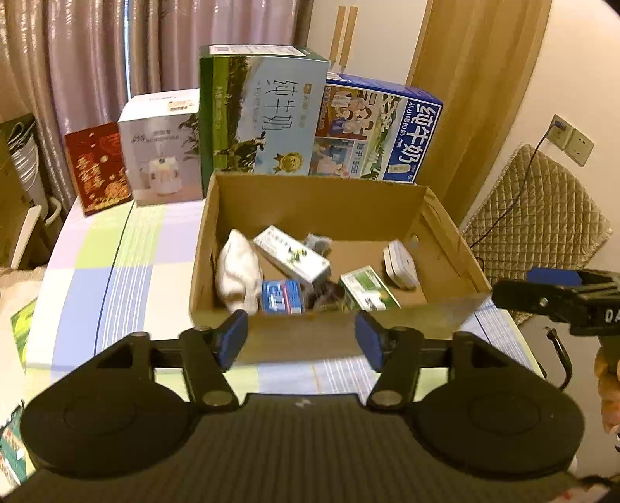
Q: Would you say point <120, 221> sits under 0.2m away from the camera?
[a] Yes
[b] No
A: [b]
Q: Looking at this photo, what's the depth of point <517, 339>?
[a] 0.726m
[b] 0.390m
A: [b]
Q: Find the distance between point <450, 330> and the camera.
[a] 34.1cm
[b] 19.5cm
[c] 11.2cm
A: [a]
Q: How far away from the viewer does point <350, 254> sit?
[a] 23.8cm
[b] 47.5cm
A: [b]
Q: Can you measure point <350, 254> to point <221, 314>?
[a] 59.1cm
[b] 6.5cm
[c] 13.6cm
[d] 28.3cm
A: [d]
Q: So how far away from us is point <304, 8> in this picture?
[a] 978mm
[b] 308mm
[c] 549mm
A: [a]
